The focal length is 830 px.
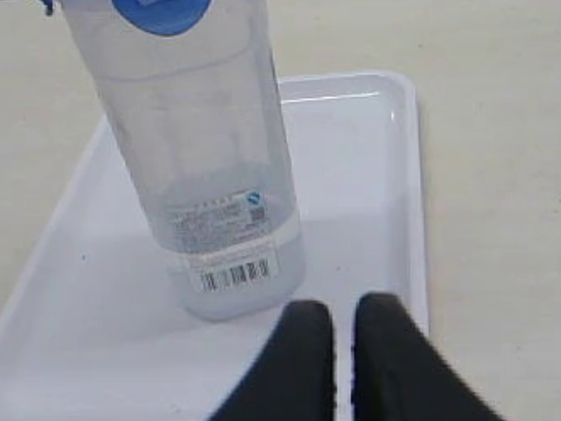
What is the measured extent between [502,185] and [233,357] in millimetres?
171

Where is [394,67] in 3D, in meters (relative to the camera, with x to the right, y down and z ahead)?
(0.076, -0.096, 0.553)

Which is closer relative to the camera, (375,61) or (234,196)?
(234,196)

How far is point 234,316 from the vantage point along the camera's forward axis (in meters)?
0.391

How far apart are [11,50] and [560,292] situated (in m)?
0.475

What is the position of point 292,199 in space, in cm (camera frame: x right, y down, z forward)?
(0.5, -0.5, 36.7)

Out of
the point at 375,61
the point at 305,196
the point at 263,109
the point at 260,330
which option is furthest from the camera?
the point at 375,61

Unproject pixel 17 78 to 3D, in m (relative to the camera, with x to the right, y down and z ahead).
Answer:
(-0.194, -0.098, 0.623)

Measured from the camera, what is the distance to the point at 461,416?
3.25 inches

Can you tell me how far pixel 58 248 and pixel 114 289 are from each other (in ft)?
0.149

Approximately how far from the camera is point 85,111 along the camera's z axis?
57.1 centimetres

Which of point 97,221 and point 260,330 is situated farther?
point 97,221

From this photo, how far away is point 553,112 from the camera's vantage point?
482mm

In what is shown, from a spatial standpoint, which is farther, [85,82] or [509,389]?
[85,82]

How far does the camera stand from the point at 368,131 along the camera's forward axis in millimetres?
492

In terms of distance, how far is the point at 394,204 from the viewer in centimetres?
43.4

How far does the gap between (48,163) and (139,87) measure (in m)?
0.248

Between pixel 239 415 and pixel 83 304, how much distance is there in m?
0.341

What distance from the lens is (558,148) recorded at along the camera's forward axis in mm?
453

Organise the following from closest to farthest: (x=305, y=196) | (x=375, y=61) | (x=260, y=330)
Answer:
1. (x=260, y=330)
2. (x=305, y=196)
3. (x=375, y=61)

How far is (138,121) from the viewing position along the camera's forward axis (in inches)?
12.07

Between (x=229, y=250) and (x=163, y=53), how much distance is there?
105mm

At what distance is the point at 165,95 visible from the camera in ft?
0.979
